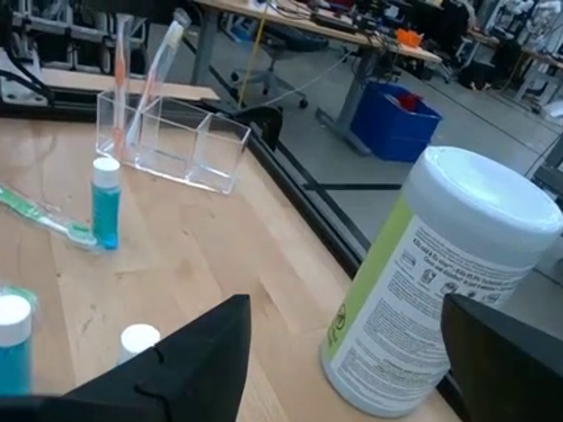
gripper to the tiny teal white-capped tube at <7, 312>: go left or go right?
left
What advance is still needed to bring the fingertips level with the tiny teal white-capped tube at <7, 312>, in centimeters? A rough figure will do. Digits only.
11
